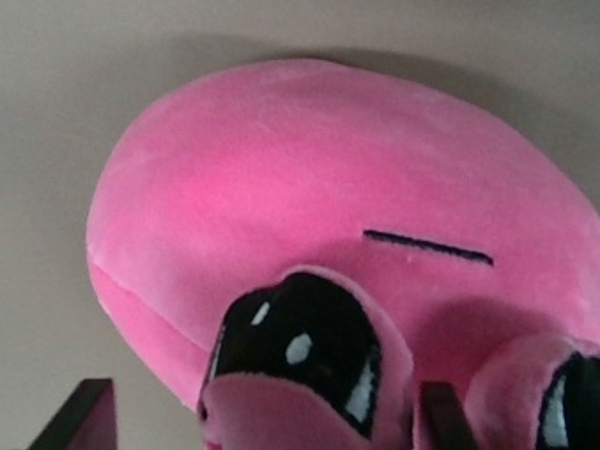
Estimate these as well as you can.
Find which of the toy seen at (338, 186) and the spot at pixel (92, 178) lies farther from the camera.

spot at pixel (92, 178)

What's the distance to the spot at pixel (6, 149) from the camera position, in millimeters?

309

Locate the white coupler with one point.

not in view

